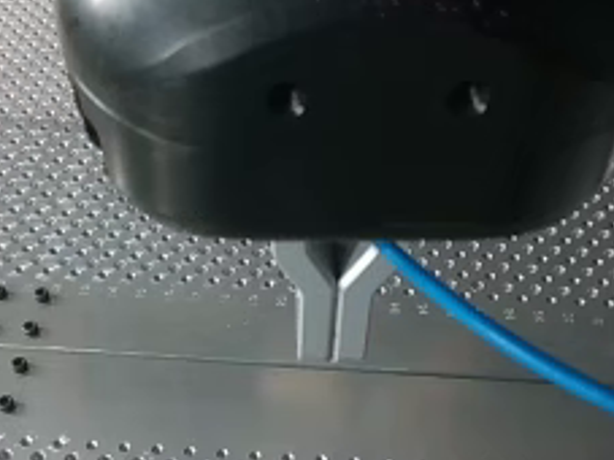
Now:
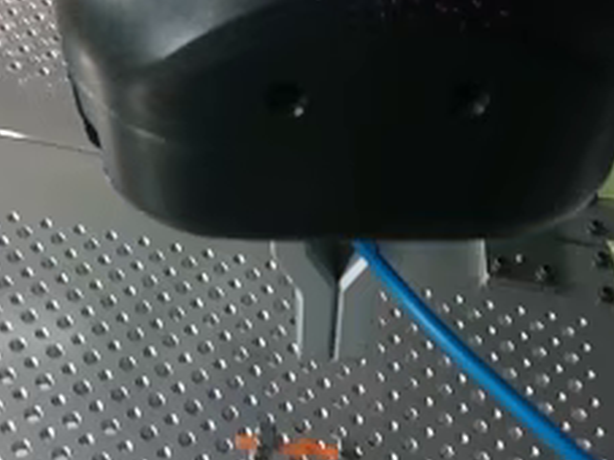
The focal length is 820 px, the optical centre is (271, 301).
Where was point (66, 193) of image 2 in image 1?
[234, 415]
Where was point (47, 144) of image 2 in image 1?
[205, 362]
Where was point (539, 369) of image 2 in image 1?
out of view
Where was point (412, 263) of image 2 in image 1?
[598, 445]
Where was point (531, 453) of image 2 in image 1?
out of view
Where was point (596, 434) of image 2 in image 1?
out of view
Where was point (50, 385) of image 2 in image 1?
out of view
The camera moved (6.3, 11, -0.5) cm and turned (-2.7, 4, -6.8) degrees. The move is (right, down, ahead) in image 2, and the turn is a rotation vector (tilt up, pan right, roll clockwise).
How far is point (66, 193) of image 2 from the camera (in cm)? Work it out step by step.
Same point in image 1: (234, 415)
Lens distortion: small
Corrected for the turn = (234, 415) rotated by (2.7, -4, 6.8) degrees = (166, 368)
Disparity in y = 368 - 193 = 175 px
Pixels from centre = 368 - 301 = 67 px
Depth = (focal length * move down - pixels from centre * move ahead) / disparity = (820 * 11 - 67 * (-0.5)) / 175 = (9020 - (-33.5)) / 175 = 9053.5 / 175 = 51.7 cm
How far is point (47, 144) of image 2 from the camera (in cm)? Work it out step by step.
Same point in image 1: (205, 362)
Lens distortion: small
Corrected for the turn = (205, 362) rotated by (2.7, -4, 6.8) degrees = (143, 312)
Disparity in y = 312 - 144 = 168 px
Pixels from centre = 312 - 301 = 11 px
Depth = (focal length * move down - pixels from centre * move ahead) / disparity = (820 * 11 - 11 * (-0.5)) / 168 = (9020 - (-5.5)) / 168 = 9025.5 / 168 = 53.7 cm
